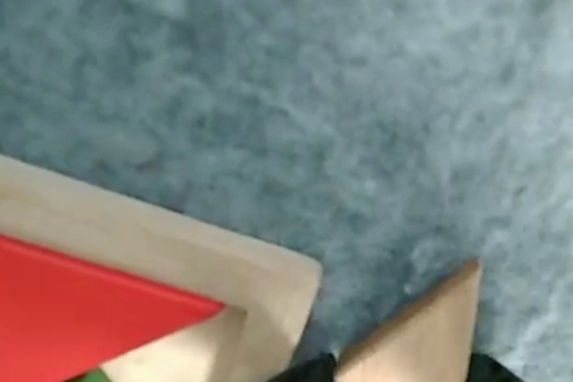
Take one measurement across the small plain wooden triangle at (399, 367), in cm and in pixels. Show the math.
Physical span ≈ 2.3 cm
Edge pixels: (340, 359), (467, 377)
Span in the image = sqrt((467 - 340)^2 + (377 - 359)^2) = 128 px
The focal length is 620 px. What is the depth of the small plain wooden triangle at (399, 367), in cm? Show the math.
Distance = focal length * physical span / span in the image = 620 * 2.3 / 128 = 11.1 cm
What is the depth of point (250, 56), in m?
0.095
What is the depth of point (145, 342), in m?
0.108
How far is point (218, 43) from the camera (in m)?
0.094
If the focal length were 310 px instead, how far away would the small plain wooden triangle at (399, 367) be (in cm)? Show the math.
Distance = focal length * physical span / span in the image = 310 * 2.3 / 128 = 5.6 cm
